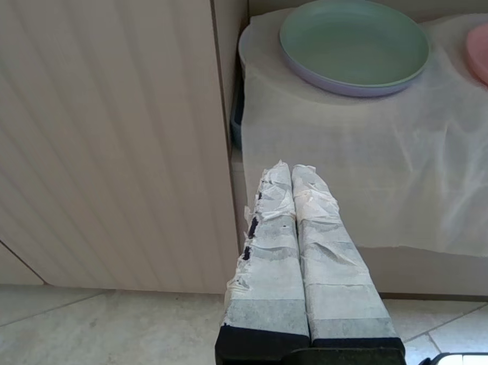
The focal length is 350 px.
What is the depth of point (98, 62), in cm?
32.0
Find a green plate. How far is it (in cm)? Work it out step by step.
Location: (355, 42)
Endpoints: (280, 43), (428, 43)
Size in pixels = 428 - 280 = 148 px
Real size ≈ 20.0 cm
Depth = focal length * real size / size in pixels = 350 * 20.0 / 148 = 47.3 cm
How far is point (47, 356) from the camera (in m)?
0.70
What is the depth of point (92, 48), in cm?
31.0
